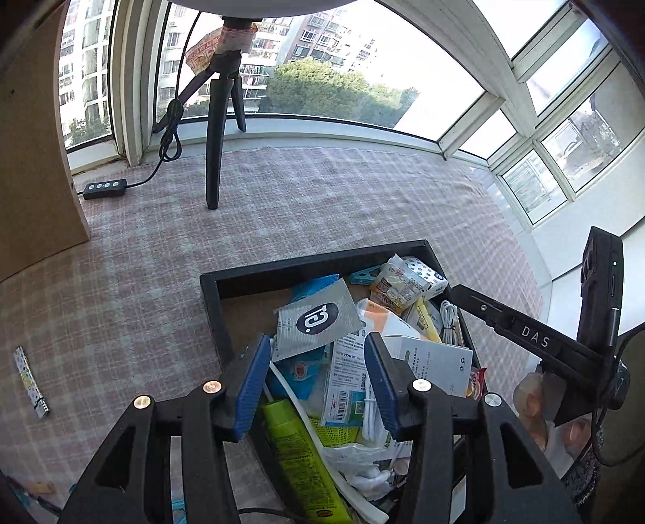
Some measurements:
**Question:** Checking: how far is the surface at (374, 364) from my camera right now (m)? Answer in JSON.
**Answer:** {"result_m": 0.095}

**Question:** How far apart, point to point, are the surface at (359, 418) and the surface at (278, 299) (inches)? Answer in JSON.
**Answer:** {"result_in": 5.9}

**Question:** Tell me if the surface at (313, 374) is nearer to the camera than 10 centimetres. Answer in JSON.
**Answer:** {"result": false}

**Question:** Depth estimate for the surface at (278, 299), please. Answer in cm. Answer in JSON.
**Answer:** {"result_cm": 26.8}

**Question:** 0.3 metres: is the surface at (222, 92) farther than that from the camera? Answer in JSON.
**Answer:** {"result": false}

